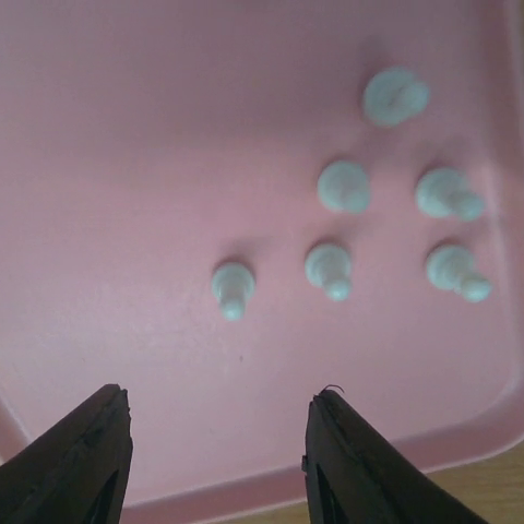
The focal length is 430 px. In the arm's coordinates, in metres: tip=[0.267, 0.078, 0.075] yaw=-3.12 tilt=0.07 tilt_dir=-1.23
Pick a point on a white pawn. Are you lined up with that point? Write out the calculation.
White pawn: at (451, 272)
Going straight down, the gripper lands at: (227, 286)
Gap right in the picture ≈ 0.074 m
Gap up in the picture ≈ 0.011 m
Picture right, in the arm's axes = (cos(yaw), sin(yaw)) = (cos(-3.12), sin(-3.12)) = (-1.000, -0.022)
Picture up, in the arm's axes = (-sin(yaw), cos(yaw)) = (0.022, -1.000)
Move = gap right * picture right + gap up * picture up = 0.074 * (-1.000, -0.022) + 0.011 * (0.022, -1.000) = (-0.074, -0.013) m
Target = tip + move = (0.267, 0.078) + (-0.074, -0.013) = (0.193, 0.065) m
Length of the move = sqrt((-0.074)^2 + (-0.013)^2) = 0.075 m
Lined up (within 0.02 m)? 0.075 >= 0.02, so no
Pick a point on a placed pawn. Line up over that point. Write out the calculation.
Placed pawn: at (443, 195)
Going straight down, the gripper lands at: (227, 286)
Gap right in the picture ≈ 0.067 m
Gap up in the picture ≈ 0.038 m
Picture right, in the arm's axes = (cos(yaw), sin(yaw)) = (cos(-3.12), sin(-3.12)) = (-1.000, -0.022)
Picture up, in the arm's axes = (-sin(yaw), cos(yaw)) = (0.022, -1.000)
Move = gap right * picture right + gap up * picture up = 0.067 * (-1.000, -0.022) + 0.038 * (0.022, -1.000) = (-0.066, -0.039) m
Target = tip + move = (0.267, 0.078) + (-0.066, -0.039) = (0.201, 0.039) m
Length of the move = sqrt((-0.066)^2 + (-0.039)^2) = 0.077 m
Lined up already (within 0.02 m)? 0.077 >= 0.02, so no
